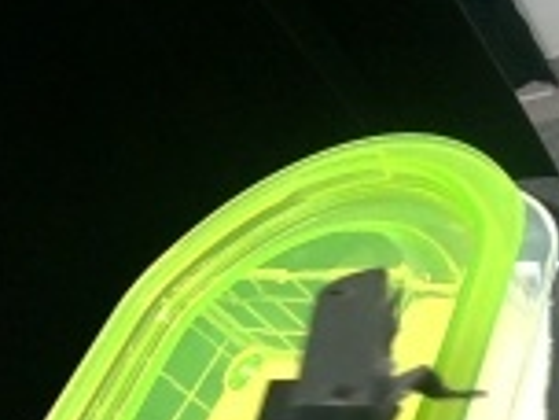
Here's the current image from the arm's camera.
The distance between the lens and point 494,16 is 6.0 feet.
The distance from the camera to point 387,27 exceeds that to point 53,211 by 0.7 feet.
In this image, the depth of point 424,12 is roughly 4.4 feet.
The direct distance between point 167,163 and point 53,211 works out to 0.6 feet.
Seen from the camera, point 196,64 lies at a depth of 4.4 feet.
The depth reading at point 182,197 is 4.3 feet.
